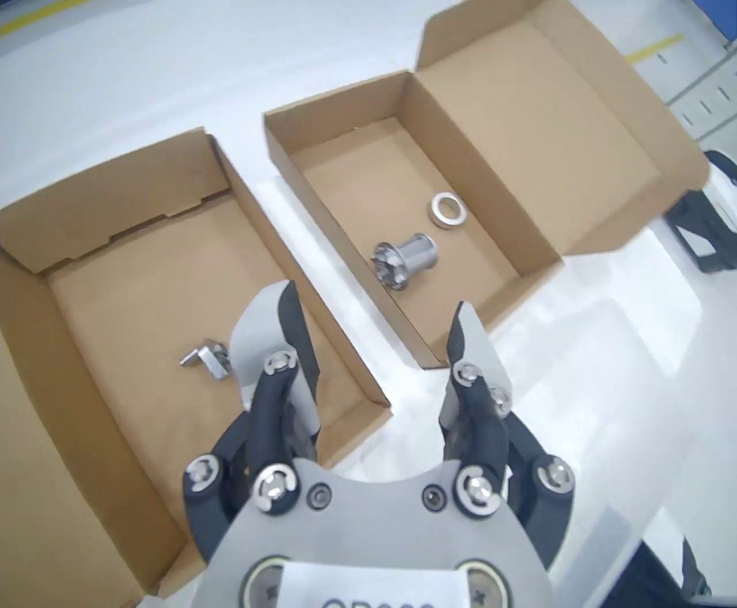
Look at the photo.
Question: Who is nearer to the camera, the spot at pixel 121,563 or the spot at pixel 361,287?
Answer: spot at pixel 121,563

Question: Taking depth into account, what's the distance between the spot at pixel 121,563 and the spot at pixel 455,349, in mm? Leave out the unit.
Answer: 260

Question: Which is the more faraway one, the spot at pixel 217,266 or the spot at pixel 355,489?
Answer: spot at pixel 217,266

